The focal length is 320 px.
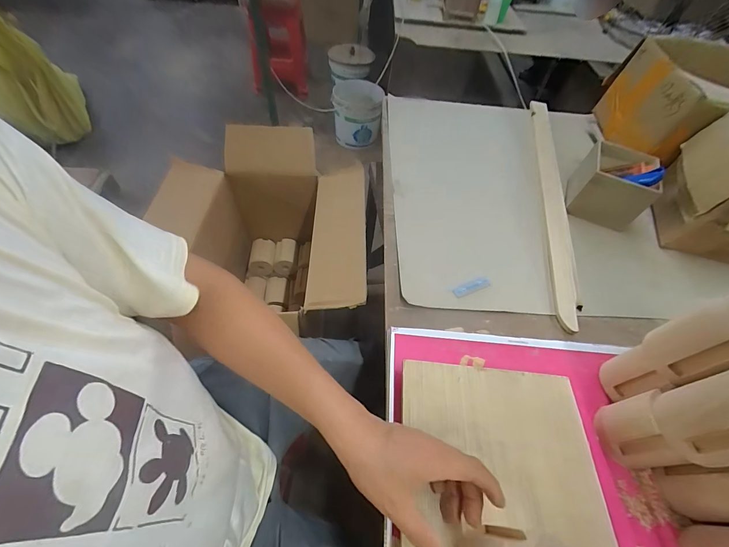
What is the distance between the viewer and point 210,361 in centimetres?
52.8

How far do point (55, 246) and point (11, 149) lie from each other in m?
0.062

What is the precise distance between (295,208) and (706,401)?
943 mm

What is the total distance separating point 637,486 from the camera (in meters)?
0.409

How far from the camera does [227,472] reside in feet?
1.122

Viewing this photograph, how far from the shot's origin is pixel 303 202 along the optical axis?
3.215 ft

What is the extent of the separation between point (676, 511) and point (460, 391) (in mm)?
295

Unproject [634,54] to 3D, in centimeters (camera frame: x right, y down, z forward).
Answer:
(63.9, -51.7, 74.6)

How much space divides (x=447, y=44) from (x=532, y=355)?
1331mm

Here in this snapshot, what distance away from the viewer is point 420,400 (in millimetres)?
422

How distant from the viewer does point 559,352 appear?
514 millimetres

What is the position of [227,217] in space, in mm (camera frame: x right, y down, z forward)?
(-404, -165, 952)

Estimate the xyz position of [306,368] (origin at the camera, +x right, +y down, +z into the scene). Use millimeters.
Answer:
(-64, 105, 356)

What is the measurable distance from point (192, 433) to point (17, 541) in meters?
0.144

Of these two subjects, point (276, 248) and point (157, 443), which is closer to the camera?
point (157, 443)

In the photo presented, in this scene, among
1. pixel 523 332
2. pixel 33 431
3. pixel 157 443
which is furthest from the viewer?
pixel 523 332

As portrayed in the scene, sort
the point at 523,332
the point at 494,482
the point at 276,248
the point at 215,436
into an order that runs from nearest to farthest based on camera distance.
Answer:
the point at 494,482
the point at 215,436
the point at 523,332
the point at 276,248

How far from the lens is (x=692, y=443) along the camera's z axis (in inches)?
13.03

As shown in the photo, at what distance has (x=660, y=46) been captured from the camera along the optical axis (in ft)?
2.438

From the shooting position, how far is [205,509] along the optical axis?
30.2 cm

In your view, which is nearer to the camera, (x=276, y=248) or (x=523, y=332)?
(x=523, y=332)

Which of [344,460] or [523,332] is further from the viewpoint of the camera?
[523,332]

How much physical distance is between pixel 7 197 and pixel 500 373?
0.513m
